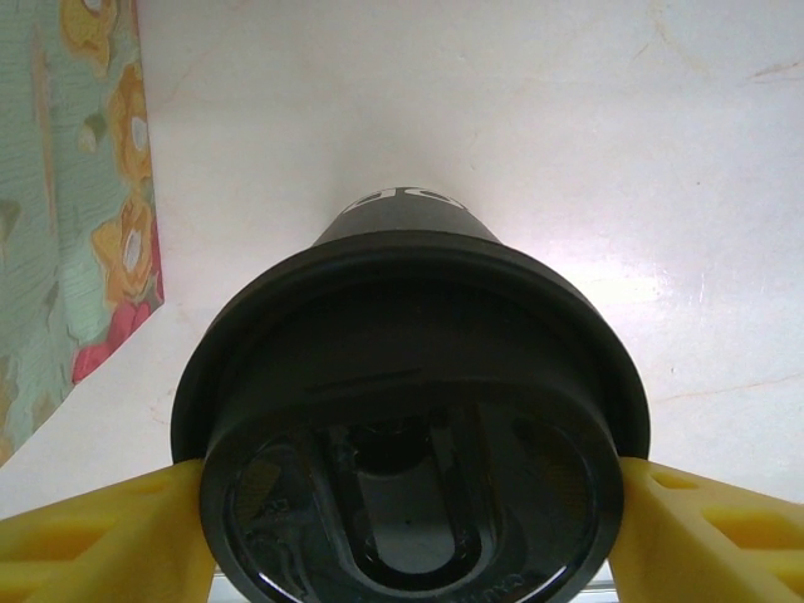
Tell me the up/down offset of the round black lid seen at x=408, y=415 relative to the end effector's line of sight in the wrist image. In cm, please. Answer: up 2.8 cm
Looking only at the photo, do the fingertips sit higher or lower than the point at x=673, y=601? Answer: higher
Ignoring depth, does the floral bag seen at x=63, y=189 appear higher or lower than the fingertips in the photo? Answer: higher
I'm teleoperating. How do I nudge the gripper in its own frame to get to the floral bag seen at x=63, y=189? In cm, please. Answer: left 8.7 cm, up 4.4 cm and forward 5.2 cm
